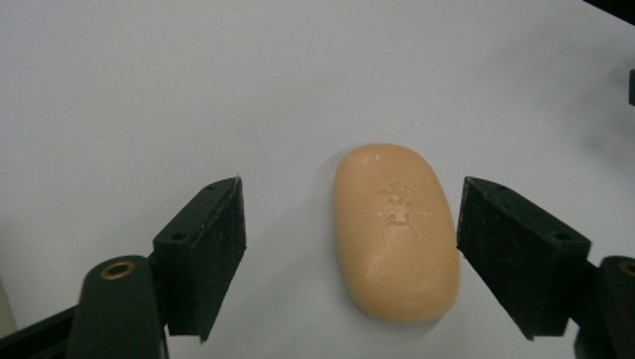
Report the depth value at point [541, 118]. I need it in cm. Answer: 22.5 centimetres
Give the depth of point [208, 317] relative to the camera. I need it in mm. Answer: 75 millimetres
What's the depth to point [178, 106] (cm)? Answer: 20.4 centimetres
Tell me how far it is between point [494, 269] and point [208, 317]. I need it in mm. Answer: 72 millimetres
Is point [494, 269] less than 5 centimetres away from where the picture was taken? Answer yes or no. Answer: No
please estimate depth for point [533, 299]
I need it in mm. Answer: 71 millimetres
